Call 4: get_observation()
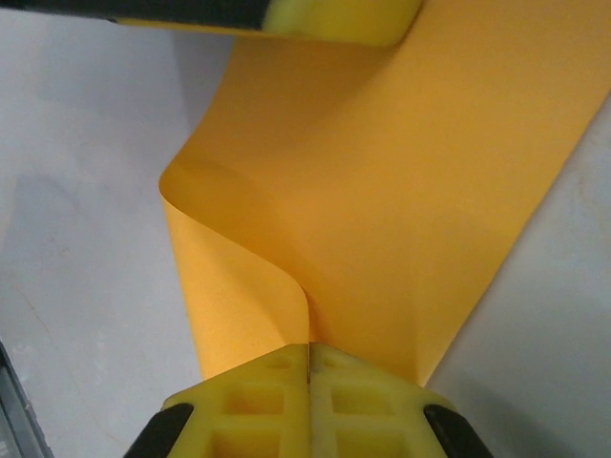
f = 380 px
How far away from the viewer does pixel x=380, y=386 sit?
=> around 71 millimeters
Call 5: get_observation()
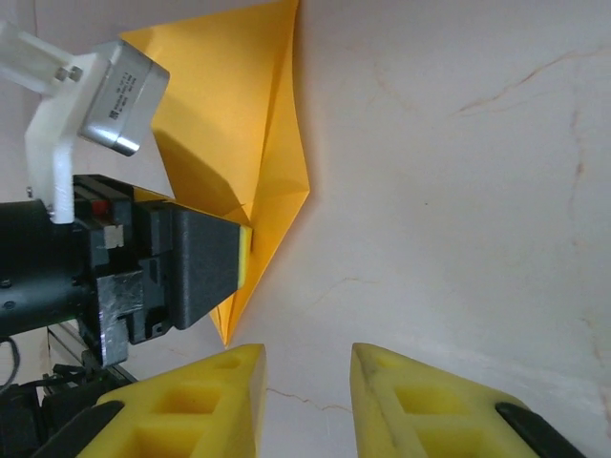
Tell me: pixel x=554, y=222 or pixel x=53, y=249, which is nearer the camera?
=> pixel x=554, y=222
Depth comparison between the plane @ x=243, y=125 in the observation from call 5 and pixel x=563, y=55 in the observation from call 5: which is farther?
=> the plane @ x=243, y=125 in the observation from call 5
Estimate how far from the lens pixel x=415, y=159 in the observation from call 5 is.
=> around 153 millimeters
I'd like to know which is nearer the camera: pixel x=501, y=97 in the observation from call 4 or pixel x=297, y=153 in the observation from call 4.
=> pixel x=501, y=97 in the observation from call 4
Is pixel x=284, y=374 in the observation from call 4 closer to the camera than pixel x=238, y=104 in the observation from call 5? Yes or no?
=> yes
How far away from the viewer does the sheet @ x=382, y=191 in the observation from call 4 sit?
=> around 88 millimeters
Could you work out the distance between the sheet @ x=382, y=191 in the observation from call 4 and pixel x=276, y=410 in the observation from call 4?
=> around 52 millimeters
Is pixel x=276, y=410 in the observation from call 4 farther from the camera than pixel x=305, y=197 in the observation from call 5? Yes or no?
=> no
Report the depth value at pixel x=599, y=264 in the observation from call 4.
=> around 64 millimeters
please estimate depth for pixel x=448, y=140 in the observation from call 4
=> around 79 millimeters
